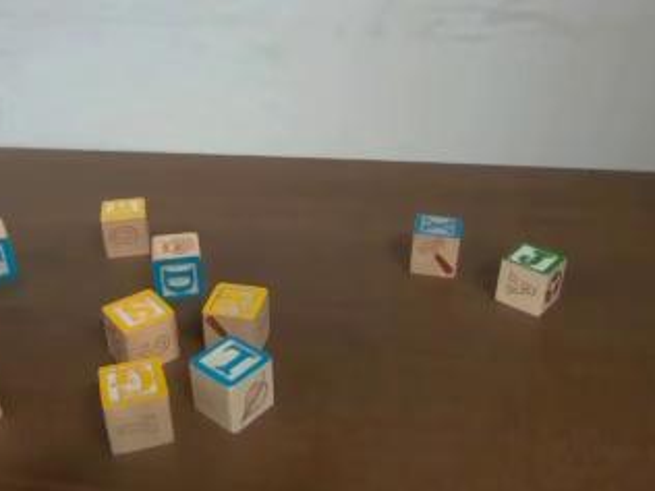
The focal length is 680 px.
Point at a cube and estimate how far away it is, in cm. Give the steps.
Pixel: (135, 390)
Endpoints: (128, 363), (145, 449)
Size in pixels = √((145 - 128)² + (449 - 363)²) = 88 px
True size ≈ 4.1 cm
Depth = focal length × true size / size in pixels = 680 × 4.1 / 88 = 31.7 cm
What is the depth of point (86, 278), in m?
0.454
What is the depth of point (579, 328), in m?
0.403
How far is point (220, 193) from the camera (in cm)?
56.5
